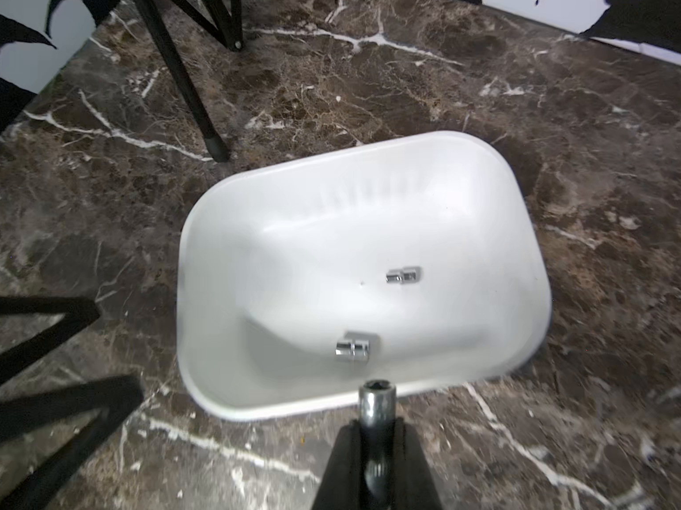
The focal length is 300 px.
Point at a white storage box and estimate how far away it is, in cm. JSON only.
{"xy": [320, 232], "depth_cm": 27.8}
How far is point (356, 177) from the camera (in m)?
0.248
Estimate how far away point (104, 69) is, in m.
0.377
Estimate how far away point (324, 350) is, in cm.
25.1
